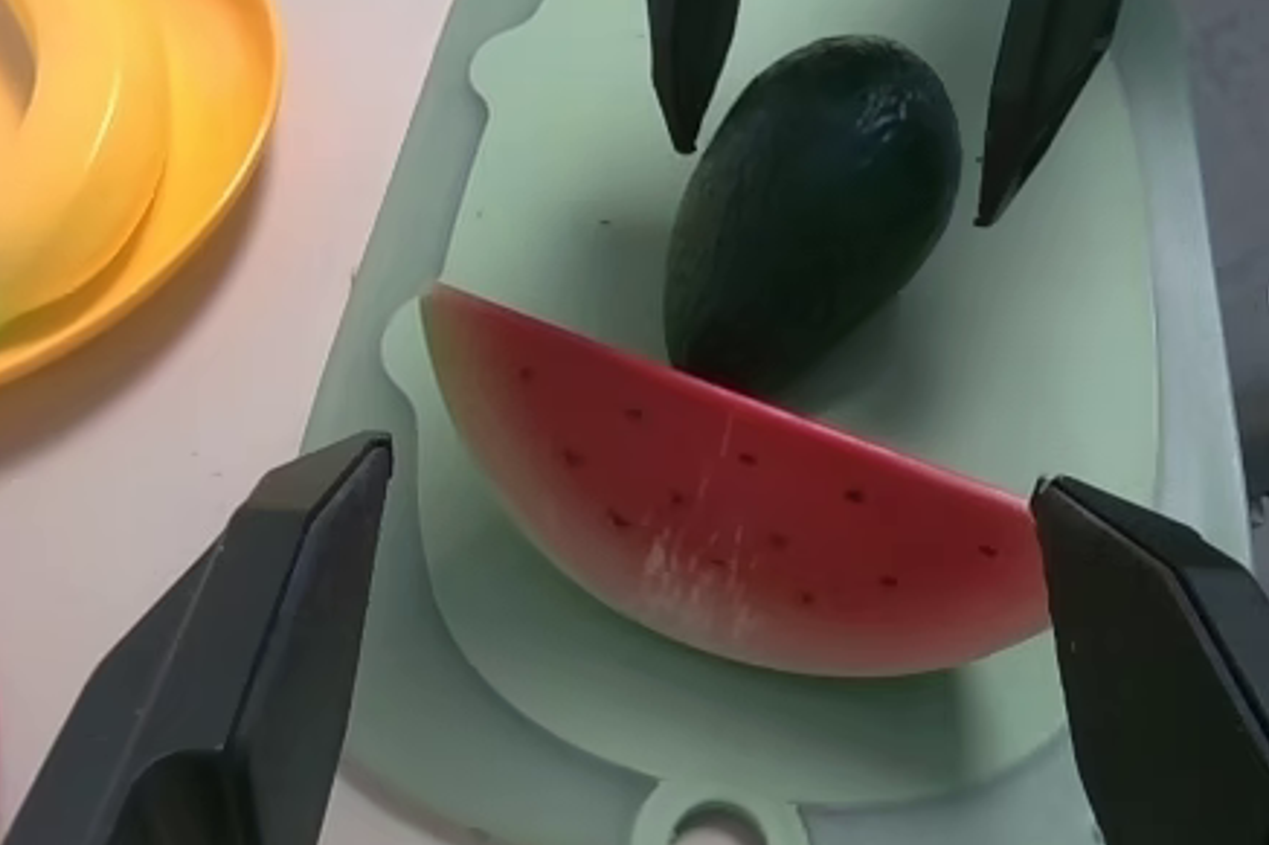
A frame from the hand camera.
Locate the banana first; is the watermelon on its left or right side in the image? right
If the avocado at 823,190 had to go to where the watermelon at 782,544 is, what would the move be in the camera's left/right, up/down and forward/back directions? 1.3 cm left / 7.1 cm down / 3.5 cm back
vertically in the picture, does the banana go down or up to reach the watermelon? down
